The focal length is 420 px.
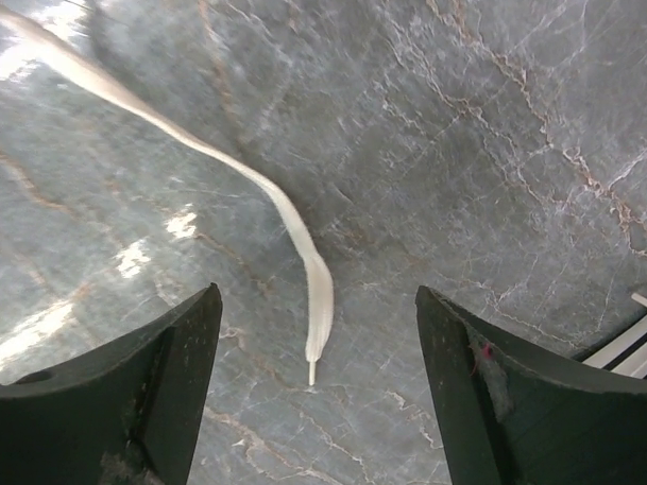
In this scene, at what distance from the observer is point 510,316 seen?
0.188 meters

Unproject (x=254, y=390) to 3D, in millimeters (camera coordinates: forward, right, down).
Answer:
(191, -32, 68)

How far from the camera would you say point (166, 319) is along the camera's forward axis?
0.367 feet

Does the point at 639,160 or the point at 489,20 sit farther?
the point at 639,160

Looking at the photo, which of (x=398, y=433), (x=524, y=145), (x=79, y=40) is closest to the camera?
(x=79, y=40)

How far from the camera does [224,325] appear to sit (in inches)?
6.95

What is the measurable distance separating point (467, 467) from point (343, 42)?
0.427 ft

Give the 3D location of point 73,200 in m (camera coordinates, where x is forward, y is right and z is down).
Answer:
(0.150, -0.091, -0.016)

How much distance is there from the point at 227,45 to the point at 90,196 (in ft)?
0.242

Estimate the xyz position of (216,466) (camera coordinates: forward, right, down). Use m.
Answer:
(0.208, -0.054, 0.113)

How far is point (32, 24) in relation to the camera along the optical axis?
5.05 inches

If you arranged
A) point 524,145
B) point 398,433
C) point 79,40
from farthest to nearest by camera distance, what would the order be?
point 398,433, point 524,145, point 79,40

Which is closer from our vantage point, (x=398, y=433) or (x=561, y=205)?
(x=561, y=205)

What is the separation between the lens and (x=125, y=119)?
5.56 inches

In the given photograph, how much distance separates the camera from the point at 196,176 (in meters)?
0.151

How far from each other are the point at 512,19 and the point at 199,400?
0.160 metres

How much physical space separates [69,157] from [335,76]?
9.7 centimetres

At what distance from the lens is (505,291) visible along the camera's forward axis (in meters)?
0.182

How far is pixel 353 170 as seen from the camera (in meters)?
0.155

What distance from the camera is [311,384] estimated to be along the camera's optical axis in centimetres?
19.3

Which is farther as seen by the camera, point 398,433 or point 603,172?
point 398,433

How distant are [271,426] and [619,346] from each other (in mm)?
167

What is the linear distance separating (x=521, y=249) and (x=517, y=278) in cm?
1.4
